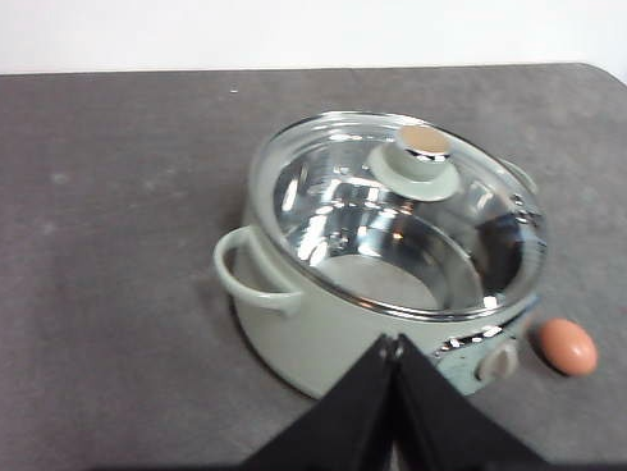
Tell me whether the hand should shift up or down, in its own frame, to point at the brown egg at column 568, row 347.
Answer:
Go down.
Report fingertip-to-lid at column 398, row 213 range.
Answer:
Close to 16.2 inches.
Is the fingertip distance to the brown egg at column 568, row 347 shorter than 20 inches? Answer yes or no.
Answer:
Yes.
